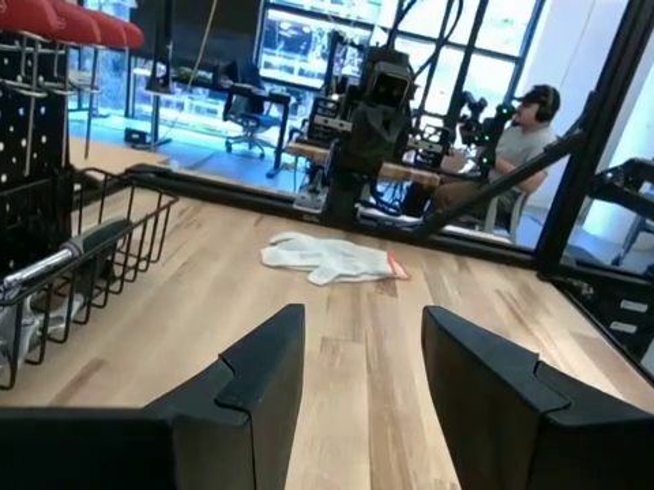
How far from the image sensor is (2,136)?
1.088 feet

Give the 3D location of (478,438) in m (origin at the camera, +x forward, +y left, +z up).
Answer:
(0.075, -0.026, -0.033)

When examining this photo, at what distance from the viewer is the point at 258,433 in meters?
0.061

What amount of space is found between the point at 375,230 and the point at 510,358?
579 millimetres

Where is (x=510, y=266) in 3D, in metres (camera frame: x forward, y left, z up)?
(0.675, -0.280, -0.032)

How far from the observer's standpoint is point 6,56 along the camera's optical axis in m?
0.320

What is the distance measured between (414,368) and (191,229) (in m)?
0.305

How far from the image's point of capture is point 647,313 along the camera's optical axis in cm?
74.1

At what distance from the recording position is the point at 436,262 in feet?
1.928

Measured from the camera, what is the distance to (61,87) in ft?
1.237

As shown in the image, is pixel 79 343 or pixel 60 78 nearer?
pixel 79 343

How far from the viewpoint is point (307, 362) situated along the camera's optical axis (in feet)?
1.124

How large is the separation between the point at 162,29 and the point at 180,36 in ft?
0.735

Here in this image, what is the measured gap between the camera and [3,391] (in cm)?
26.1

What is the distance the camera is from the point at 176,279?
1.351 ft

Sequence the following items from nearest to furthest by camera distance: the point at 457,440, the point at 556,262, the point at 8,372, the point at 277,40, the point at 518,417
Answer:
the point at 518,417, the point at 457,440, the point at 8,372, the point at 556,262, the point at 277,40

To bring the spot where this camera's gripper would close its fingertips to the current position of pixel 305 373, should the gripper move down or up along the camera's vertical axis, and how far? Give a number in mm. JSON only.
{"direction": "down", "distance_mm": 77}

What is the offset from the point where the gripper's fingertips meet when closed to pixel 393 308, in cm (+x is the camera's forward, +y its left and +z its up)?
(33.7, -5.7, -4.4)

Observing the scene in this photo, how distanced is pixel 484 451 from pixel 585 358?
0.435 metres

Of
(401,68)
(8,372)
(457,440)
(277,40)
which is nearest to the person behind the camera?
(457,440)

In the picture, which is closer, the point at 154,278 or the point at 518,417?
the point at 518,417

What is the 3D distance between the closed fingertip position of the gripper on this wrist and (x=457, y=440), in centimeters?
3.5

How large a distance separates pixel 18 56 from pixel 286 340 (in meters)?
0.373

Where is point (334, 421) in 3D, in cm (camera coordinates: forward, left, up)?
(29.4, -0.5, -11.8)

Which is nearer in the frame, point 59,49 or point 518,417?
point 518,417

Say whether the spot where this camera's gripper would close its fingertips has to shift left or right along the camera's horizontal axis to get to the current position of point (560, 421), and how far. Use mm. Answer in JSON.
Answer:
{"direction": "right", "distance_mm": 20}

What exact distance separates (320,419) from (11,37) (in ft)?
1.169
